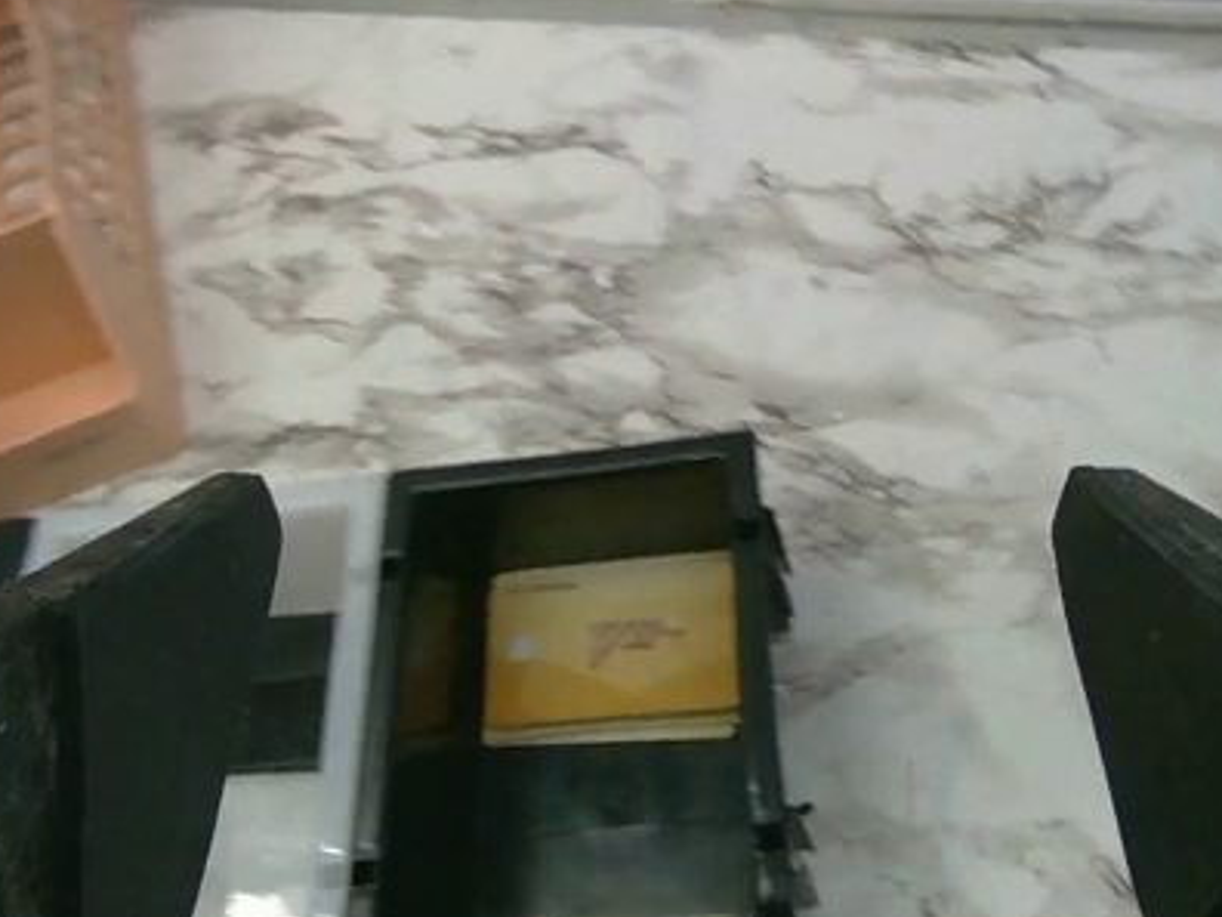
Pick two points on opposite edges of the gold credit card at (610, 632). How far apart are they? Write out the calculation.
True size ≈ 5.8 cm
Edge pixels: (608, 563), (613, 736)
Apparent size = √((613 - 608)² + (736 - 563)²) = 173 px
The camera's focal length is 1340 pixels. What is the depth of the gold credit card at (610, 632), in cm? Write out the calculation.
Depth = focal length · true size / apparent size = 1340 · 5.8 / 173 = 44.9 cm
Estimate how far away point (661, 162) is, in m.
0.59
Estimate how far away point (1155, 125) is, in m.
0.56
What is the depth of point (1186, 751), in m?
0.11
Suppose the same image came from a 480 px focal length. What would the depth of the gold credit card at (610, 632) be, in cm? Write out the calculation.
Depth = focal length · true size / apparent size = 480 · 5.8 / 173 = 16.1 cm
